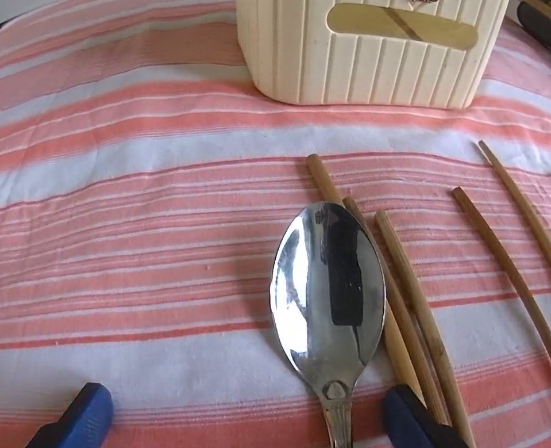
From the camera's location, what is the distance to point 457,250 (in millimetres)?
144

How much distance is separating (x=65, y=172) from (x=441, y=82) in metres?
0.23

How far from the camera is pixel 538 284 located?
5.38 inches

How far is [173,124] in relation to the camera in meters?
0.18

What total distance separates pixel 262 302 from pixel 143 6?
375mm

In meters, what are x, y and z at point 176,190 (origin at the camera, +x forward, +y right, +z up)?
(0.155, -0.044, 0.016)

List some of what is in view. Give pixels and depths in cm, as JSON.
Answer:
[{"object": "striped tablecloth", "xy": [74, 255], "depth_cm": 13.3}, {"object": "cream utensil holder", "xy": [367, 19], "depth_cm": 16.1}, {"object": "steel spoon", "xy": [330, 306], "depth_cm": 11.3}]

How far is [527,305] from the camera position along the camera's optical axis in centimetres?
12.8

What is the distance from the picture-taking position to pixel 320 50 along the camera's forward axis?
6.85 inches

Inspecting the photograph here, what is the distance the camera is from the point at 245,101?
199 millimetres

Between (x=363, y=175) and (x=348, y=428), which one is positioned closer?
(x=348, y=428)

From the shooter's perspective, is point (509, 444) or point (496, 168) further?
point (496, 168)

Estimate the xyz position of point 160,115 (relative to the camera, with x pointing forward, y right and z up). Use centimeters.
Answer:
(18.8, -6.3, 6.3)

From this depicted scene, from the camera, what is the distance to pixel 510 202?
168 millimetres

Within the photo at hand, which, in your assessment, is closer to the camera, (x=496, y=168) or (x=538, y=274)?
(x=538, y=274)

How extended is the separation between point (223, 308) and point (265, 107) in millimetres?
123

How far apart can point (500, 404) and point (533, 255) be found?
83 mm

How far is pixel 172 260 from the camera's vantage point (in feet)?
0.44
